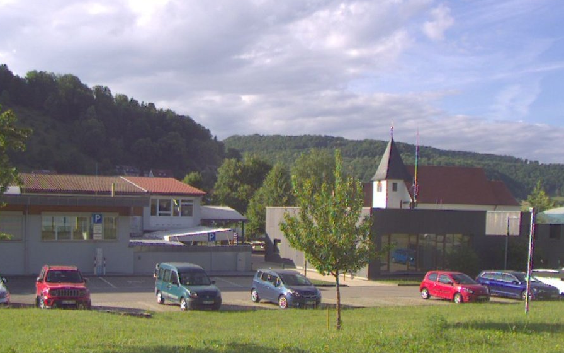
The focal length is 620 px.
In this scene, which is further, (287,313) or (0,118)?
(287,313)

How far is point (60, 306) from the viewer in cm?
1842

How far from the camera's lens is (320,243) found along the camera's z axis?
15966mm

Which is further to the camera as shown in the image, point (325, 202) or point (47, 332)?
point (325, 202)

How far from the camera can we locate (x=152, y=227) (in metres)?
57.8

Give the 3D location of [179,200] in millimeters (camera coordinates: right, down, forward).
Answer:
(-10657, 2378, 63827)

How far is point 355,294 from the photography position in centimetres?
3180

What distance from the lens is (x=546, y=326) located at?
49.7ft

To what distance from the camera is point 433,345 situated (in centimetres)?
1167

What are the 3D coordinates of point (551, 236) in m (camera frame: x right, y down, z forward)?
(21.85, 4.98, 55.45)

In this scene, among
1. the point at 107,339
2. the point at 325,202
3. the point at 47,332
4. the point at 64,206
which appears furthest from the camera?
the point at 64,206

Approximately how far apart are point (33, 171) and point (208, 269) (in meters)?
26.9

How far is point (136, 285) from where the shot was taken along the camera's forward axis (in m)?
32.1

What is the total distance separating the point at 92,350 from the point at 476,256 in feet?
150

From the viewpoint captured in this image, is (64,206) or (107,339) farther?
(64,206)

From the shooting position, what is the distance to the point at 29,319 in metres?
14.3

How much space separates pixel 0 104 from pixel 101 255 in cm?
2758

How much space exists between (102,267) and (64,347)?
29.0 meters

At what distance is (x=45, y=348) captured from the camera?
9.36 meters

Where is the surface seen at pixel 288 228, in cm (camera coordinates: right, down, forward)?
(14, 132, 1647)

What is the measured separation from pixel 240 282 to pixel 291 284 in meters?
10.1

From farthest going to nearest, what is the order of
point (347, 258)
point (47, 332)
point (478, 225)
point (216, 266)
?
1. point (478, 225)
2. point (216, 266)
3. point (347, 258)
4. point (47, 332)

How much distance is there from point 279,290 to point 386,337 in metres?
15.3
